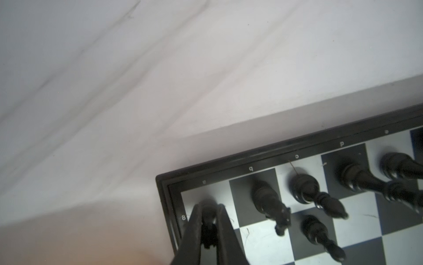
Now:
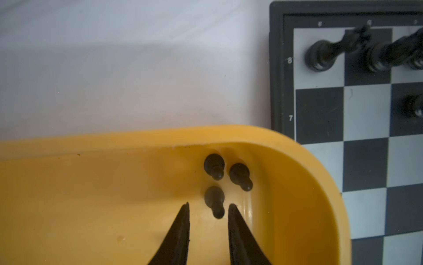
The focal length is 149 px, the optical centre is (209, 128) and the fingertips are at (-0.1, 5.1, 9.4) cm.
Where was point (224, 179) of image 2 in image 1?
out of view
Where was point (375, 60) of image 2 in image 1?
[259, 203]
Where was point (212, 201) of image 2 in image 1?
out of view
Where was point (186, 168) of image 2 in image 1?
out of view
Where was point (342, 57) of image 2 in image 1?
[232, 204]
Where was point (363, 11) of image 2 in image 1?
[242, 163]
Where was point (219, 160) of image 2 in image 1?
out of view
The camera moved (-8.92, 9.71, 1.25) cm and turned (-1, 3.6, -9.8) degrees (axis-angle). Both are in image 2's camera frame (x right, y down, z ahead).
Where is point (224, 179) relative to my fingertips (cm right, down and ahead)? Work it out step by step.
In image 1: out of view, so can't triangulate
Depth ≈ 11.7 cm
Right of the camera ≈ 1.2 cm
Down from the camera ≈ 3.7 cm
From the fingertips = (right, down, depth) − fingertips = (1.2, 3.7, 11.7) − (-0.1, 5.1, 9.4) = (1.3, -1.4, 2.3) cm
Would the fingertips close on that exact spot? no
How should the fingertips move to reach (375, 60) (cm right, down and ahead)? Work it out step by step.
In image 1: (259, 203)
Lens distortion: small
With the camera's turn undone = (259, 203) rotated by (1, -3.6, 9.8) degrees = (236, 205)
Disparity in y = 205 − 60 = 145 px
Pixels from centre = 205 − 128 = 77 px
Depth = (focal length × move down − pixels from centre × move ahead) / disparity = (149 × 9.71 − 77 × 1.25) / 145 = (1446.79 − 96.25) / 145 = 1350.54 / 145 = 9.3 cm
Right of the camera ≈ 10.5 cm
Down from the camera ≈ -4.0 cm
From the fingertips = (right, down, depth) − fingertips = (10.5, -4.0, 9.3) − (-0.1, 5.1, 9.4) = (10.6, -9.1, -0.1) cm
Would the fingertips close on that exact spot? no
